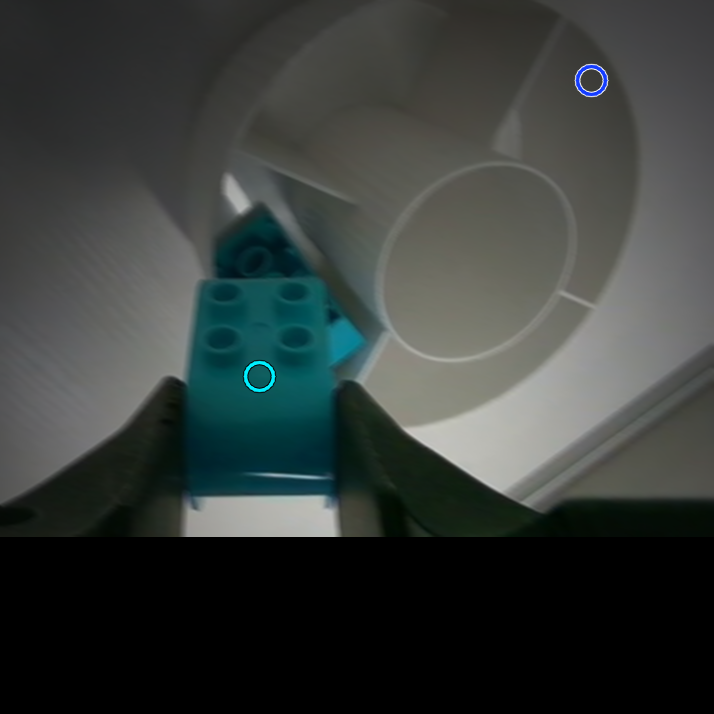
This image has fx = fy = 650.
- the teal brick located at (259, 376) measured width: 3.0 cm
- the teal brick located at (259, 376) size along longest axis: 5.0 cm
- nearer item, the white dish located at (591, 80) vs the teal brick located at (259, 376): the teal brick
